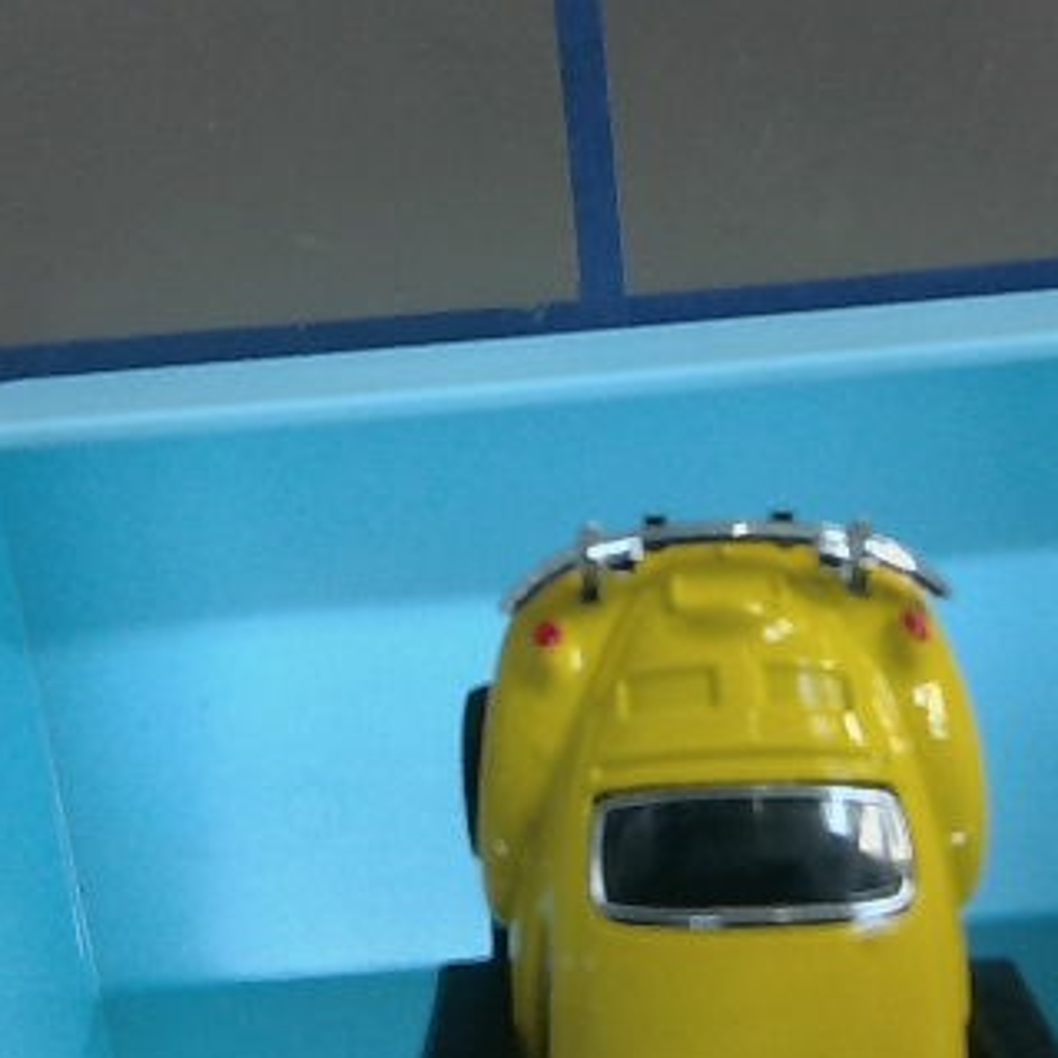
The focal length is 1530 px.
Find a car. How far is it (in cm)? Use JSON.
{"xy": [721, 744], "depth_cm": 12.9}
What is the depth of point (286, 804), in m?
0.38
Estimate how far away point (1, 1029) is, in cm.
34.6
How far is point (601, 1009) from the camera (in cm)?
12.5
